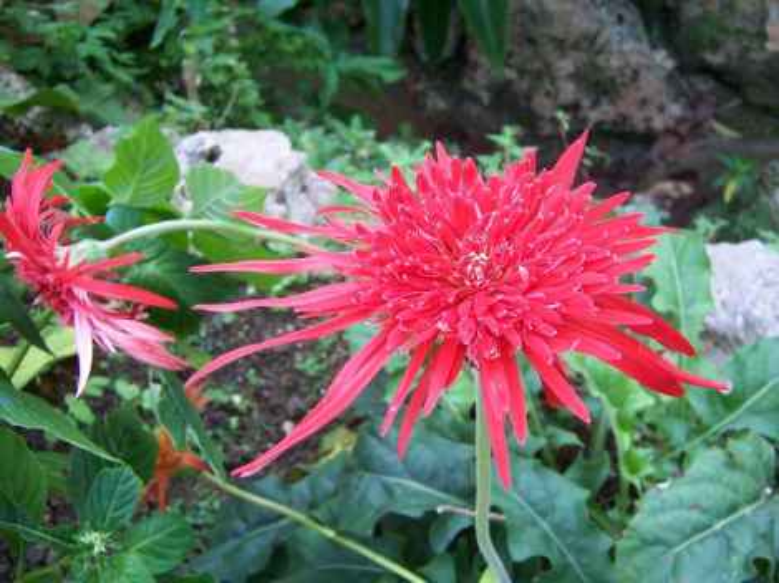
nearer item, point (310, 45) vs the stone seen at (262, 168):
stone seen at (262, 168)
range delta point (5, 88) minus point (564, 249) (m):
0.59
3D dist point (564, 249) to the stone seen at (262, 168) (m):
0.52
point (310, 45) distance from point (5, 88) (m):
0.38
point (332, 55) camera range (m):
1.47
